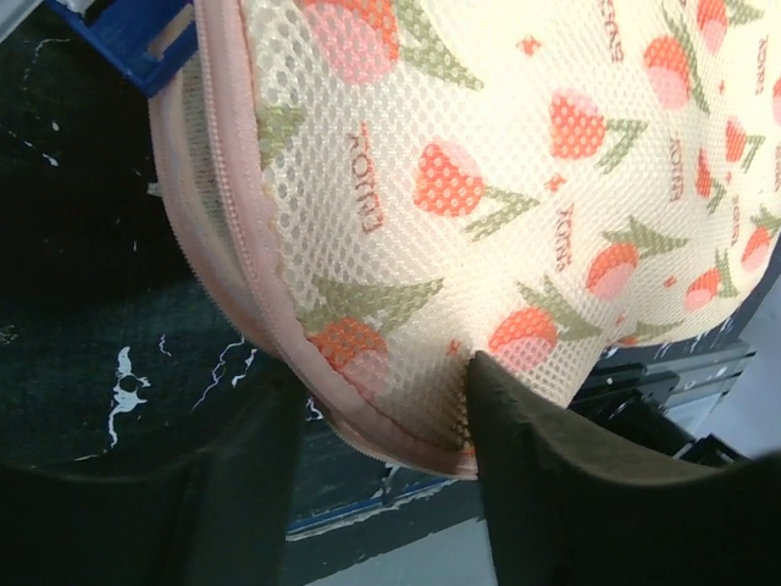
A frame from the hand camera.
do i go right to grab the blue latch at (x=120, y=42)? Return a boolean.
False

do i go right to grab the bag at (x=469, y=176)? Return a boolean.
True

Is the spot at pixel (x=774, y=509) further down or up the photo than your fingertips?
Down

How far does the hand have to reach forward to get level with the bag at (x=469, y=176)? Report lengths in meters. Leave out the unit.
0.023

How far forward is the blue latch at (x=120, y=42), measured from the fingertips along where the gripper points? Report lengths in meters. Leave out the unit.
0.020

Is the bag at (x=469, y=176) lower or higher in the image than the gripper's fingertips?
Higher

